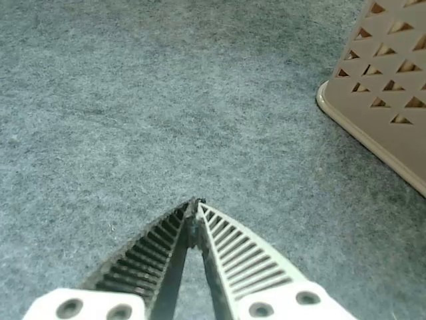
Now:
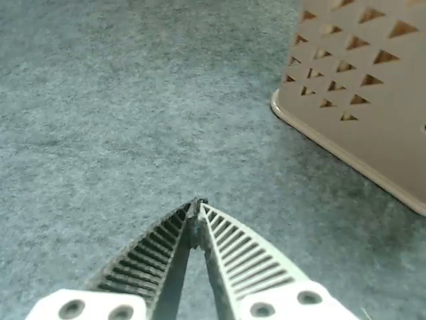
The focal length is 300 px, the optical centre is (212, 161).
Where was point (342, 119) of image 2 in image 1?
[394, 121]
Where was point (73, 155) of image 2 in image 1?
[117, 125]
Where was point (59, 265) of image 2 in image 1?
[98, 231]
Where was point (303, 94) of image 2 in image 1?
[354, 90]
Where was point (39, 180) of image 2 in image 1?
[83, 146]
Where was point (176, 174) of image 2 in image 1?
[216, 157]
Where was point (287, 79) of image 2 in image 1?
[340, 73]
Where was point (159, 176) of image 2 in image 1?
[199, 157]
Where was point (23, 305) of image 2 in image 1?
[62, 264]
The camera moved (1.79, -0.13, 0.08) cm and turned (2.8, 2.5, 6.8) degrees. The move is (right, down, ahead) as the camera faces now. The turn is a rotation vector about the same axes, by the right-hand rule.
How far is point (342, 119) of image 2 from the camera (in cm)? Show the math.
Same point in image 1: (394, 121)
Lens distortion: small
With the camera's turn undone = (394, 121) rotated by (-2.8, -2.5, -6.8) degrees = (370, 117)
Disparity in x = 370 - 342 = 28 px
Pixels from centre = 370 - 212 = 158 px
Depth = (focal length * move right - pixels from centre * move ahead) / disparity = (300 * 1.79 - 158 * 0.08) / 28 = (537 - 12.64) / 28 = 524.36 / 28 = 18.7 cm
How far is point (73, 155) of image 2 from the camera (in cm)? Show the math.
Same point in image 1: (117, 125)
Lens distortion: small
With the camera's turn undone = (117, 125) rotated by (-2.8, -2.5, -6.8) degrees = (100, 152)
Disparity in x = 100 - 73 = 27 px
Pixels from centre = 100 - 212 = -112 px
Depth = (focal length * move right - pixels from centre * move ahead) / disparity = (300 * 1.79 - (-112) * 0.08) / 27 = (537 - (-8.96)) / 27 = 545.96 / 27 = 20.2 cm
